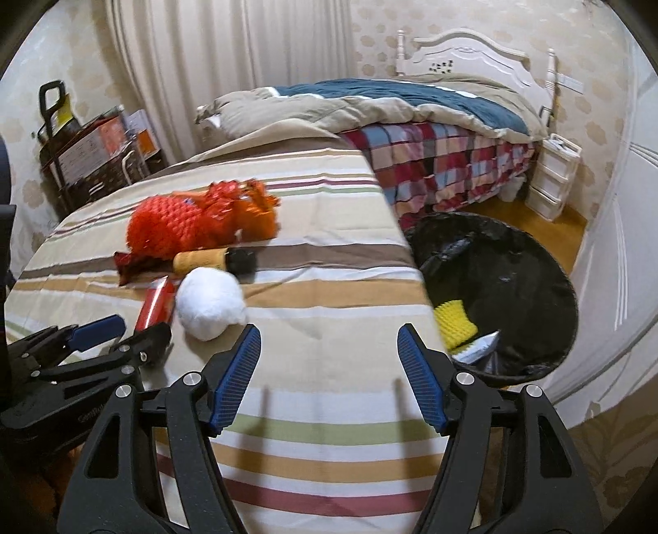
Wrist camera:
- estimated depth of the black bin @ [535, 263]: 29.6 centimetres
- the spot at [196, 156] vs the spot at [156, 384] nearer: the spot at [156, 384]
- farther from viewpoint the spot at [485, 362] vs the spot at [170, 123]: the spot at [170, 123]
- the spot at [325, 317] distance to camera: 16.1 centimetres
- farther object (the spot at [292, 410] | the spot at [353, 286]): the spot at [353, 286]
